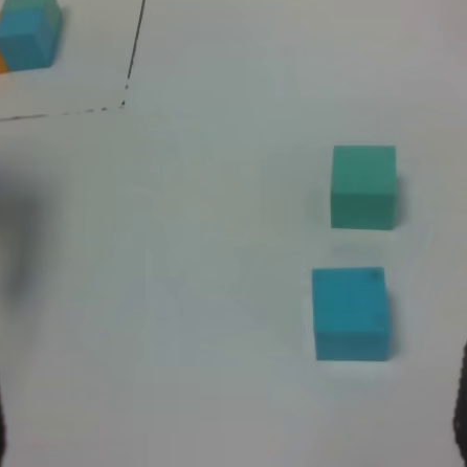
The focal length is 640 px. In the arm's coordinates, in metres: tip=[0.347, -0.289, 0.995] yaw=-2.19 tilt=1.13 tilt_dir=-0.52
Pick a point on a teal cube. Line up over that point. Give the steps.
Teal cube: at (363, 186)
Going straight down, the gripper lands: below the image
Gap right in the image ~ 0.070 m
Gap up in the image ~ 0.217 m
Image right, in the arm's axes = (cos(yaw), sin(yaw)) = (cos(-2.19), sin(-2.19)) = (-0.580, -0.814)
Image up, in the arm's axes = (-sin(yaw), cos(yaw)) = (0.814, -0.580)
Move = gap right * image right + gap up * image up = 0.070 * (-0.580, -0.814) + 0.217 * (0.814, -0.580) = (0.136, -0.183) m
Target = tip + move = (0.347, -0.289) + (0.136, -0.183) = (0.483, -0.472) m
Distance to move = sqrt(0.136**2 + (-0.183)**2) = 0.228 m
Lined up before moving (within 0.02 m)? 0.228 >= 0.02, so no
